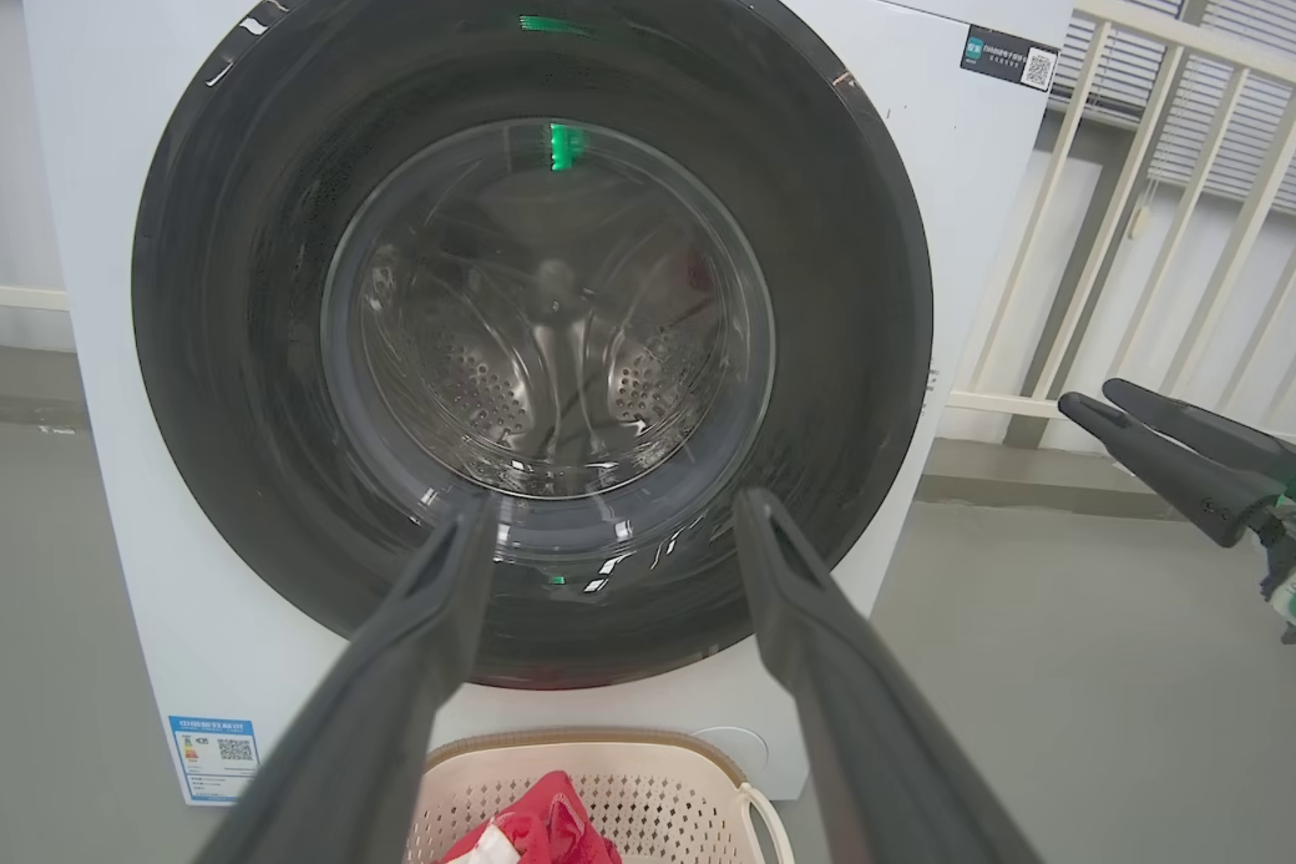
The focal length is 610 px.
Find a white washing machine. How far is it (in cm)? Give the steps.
Location: (532, 230)
Opposite edges: (86, 385), (950, 385)
Size in pixels = 950 - 86 = 864 px
True size ≈ 57.9 cm
Distance from the camera = focal length · true size / size in pixels = 610 · 57.9 / 864 = 40.9 cm
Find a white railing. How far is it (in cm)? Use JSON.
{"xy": [1010, 294], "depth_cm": 136.0}
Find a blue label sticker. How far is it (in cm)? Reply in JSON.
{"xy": [217, 747], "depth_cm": 48.8}
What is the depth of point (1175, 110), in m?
1.245
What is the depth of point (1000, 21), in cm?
36.0
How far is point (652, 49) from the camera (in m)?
0.312
